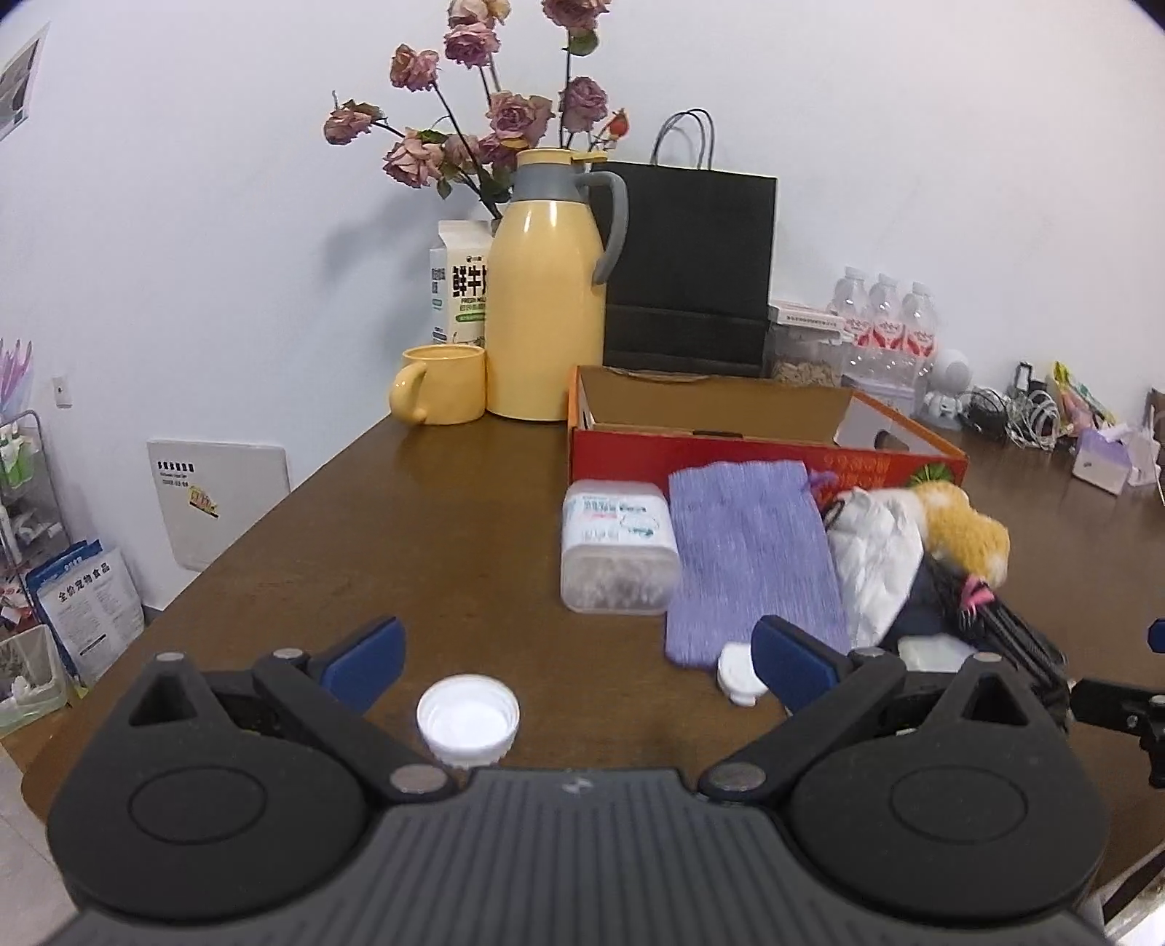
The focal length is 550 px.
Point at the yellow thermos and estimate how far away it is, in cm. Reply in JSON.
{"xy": [547, 292], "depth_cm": 55.9}
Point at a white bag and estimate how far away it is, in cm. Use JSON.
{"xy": [874, 554], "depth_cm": 26.9}
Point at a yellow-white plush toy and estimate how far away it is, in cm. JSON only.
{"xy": [962, 532], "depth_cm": 30.1}
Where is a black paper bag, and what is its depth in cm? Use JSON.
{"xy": [689, 270], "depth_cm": 68.0}
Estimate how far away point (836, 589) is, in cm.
27.6
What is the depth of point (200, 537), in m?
1.03
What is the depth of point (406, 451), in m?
0.52
